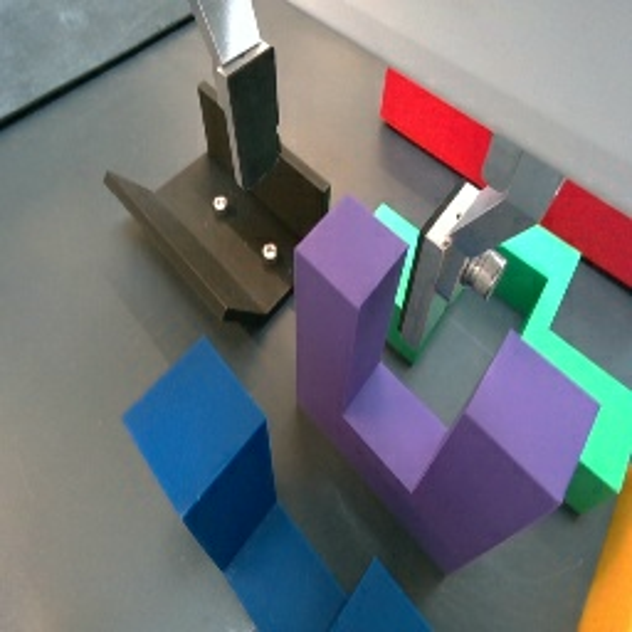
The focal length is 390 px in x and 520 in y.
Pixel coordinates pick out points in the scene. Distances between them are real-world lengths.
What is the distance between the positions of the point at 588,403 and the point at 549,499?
0.090ft

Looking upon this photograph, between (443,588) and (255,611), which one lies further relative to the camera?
(443,588)

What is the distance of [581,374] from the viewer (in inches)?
7.79

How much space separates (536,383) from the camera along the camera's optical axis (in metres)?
0.12

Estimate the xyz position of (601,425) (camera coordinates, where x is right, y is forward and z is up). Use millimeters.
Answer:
(142, 186, -40)

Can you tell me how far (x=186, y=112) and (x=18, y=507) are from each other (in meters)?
0.26

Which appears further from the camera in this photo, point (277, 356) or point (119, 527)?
point (277, 356)

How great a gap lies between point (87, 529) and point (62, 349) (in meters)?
0.09

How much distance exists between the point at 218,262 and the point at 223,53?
13.3cm

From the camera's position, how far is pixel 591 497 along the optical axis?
0.605ft

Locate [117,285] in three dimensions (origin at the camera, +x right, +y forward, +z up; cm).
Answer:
(-12.7, 25.4, 1.5)

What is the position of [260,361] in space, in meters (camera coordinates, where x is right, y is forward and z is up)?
(-0.029, 0.232, -0.021)

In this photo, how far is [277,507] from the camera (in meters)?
0.16

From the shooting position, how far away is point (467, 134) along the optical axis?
28.3 cm

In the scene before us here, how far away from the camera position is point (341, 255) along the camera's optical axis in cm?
13.8

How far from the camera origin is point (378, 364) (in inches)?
7.64

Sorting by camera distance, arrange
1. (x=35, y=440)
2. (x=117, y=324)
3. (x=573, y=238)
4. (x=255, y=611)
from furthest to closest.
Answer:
(x=573, y=238) → (x=117, y=324) → (x=35, y=440) → (x=255, y=611)

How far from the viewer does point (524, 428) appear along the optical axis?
11.1 cm

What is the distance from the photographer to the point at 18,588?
178 mm

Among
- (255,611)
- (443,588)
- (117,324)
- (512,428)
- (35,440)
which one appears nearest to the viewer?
(512,428)

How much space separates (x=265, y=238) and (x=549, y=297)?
0.18 m

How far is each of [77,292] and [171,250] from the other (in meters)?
0.08

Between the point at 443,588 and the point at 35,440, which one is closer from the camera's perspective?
the point at 443,588
